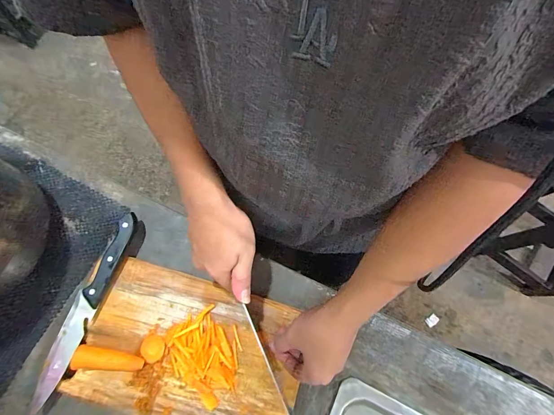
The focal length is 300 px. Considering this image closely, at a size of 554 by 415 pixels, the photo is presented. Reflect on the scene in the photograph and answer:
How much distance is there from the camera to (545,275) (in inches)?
45.57

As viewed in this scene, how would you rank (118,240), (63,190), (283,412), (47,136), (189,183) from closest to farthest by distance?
(189,183) → (283,412) → (118,240) → (63,190) → (47,136)

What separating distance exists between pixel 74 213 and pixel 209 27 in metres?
0.425

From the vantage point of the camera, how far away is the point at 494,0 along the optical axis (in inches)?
4.53

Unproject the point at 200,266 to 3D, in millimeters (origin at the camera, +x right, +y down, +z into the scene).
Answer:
(-91, 70, 354)

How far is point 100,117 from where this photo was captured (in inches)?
56.94

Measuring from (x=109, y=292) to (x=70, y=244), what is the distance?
10.4 cm

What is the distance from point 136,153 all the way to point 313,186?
133.6cm

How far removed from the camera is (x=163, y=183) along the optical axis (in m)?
1.339

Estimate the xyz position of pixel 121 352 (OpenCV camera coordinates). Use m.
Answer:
(-0.202, 0.188, 0.387)

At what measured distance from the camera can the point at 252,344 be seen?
39.4cm

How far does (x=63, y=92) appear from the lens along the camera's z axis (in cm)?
144.4

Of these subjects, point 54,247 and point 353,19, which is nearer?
point 353,19

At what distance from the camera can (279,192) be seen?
0.270 metres

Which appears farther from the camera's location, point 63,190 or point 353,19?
point 63,190

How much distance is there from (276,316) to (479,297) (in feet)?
3.896

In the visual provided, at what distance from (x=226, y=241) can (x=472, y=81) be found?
0.259m

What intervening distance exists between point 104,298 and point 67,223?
0.458ft

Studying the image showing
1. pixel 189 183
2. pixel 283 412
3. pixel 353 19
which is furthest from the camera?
pixel 283 412

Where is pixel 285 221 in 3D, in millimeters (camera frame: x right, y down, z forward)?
(10, 15, 331)

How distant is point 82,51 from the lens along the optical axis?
1.518 m

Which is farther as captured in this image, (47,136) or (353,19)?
(47,136)

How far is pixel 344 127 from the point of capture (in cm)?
20.0
